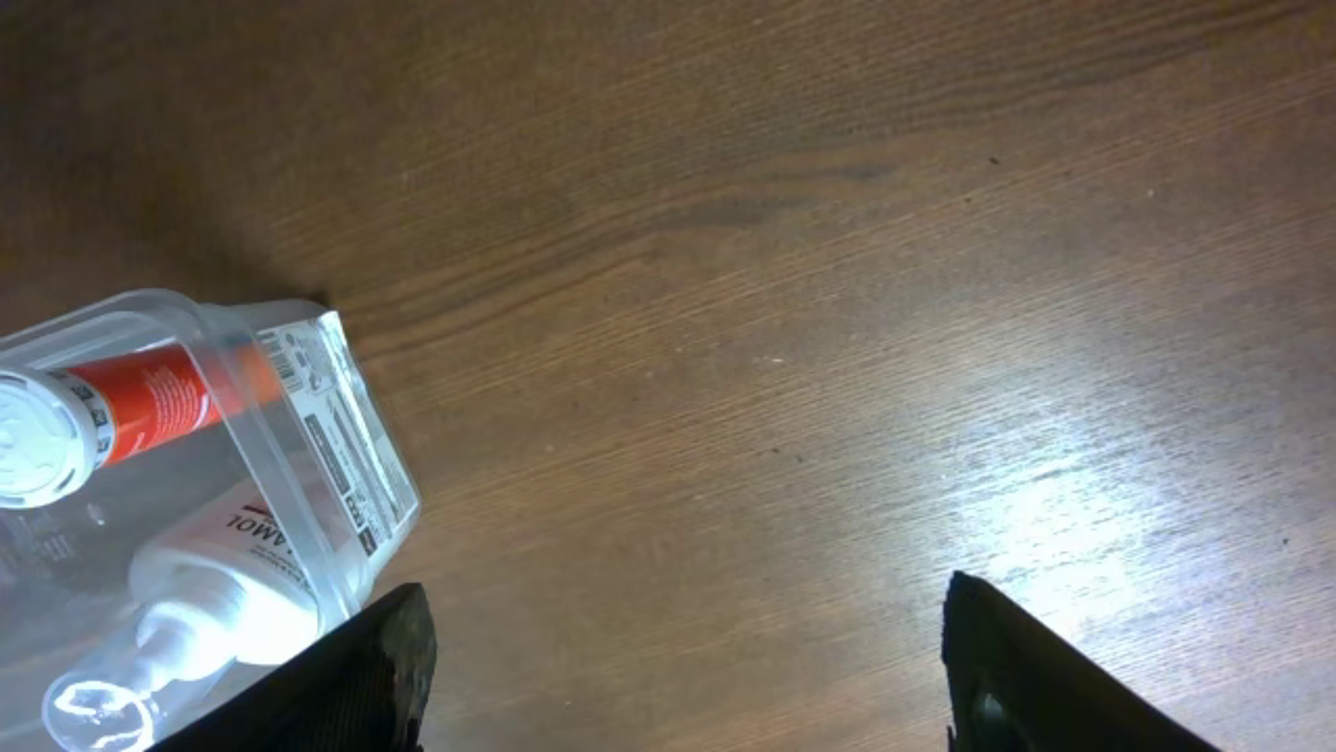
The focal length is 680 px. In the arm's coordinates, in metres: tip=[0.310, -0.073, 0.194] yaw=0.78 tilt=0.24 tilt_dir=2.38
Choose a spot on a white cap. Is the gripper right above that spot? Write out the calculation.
White cap: pixel (49, 431)
Spot straight below the gripper: (668, 363)
Error right in the picture ≈ -0.146 m
Error up in the picture ≈ 0.007 m (measured parallel to the ground, though from here the point appears below the landing spot)
Picture right, in the arm's axes = (cos(yaw), sin(yaw)) = (cos(0.78), sin(0.78)) = (0.711, 0.703)
Picture up, in the arm's axes = (-sin(yaw), cos(yaw)) = (-0.703, 0.711)
Move = error right × picture right + error up × picture up = -0.146 × (0.711, 0.703) + 0.007 × (-0.703, 0.711) = (-0.109, -0.098) m
New position = tip + move = (0.310, -0.073) + (-0.109, -0.098) = (0.201, -0.171) m
Length of the move = √((-0.109)² + (-0.098)²) = 0.147 m
Lined up (within 0.02 m)? 0.147 ≥ 0.02, so no
